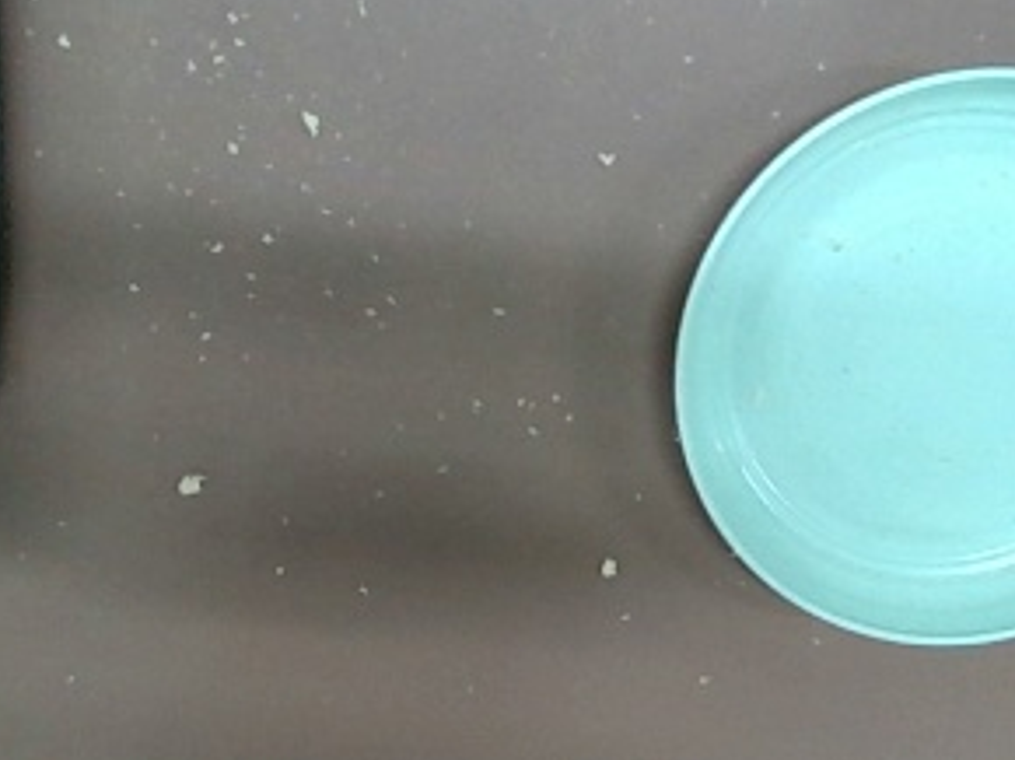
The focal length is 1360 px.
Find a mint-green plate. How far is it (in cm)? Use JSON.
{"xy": [974, 348], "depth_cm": 46.8}
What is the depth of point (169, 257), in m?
0.46
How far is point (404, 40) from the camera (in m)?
0.44
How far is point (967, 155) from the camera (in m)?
0.45
